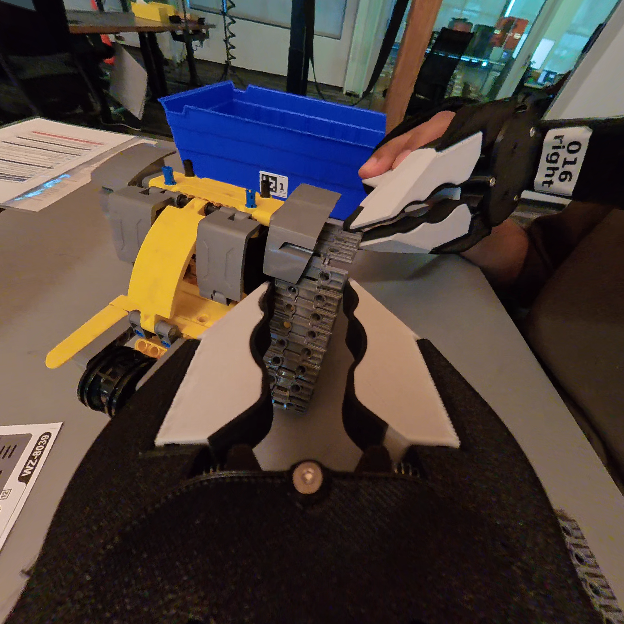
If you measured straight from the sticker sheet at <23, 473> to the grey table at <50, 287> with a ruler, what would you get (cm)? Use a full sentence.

The sticker sheet at <23, 473> and the grey table at <50, 287> sit about 16.0 cm from each other.

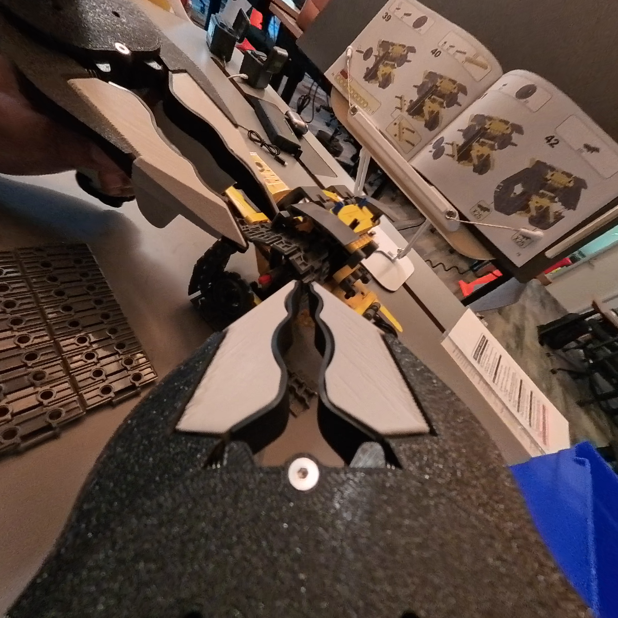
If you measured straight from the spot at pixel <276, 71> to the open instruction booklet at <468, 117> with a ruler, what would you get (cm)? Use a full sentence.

The spot at pixel <276, 71> and the open instruction booklet at <468, 117> sit about 53.7 cm from each other.

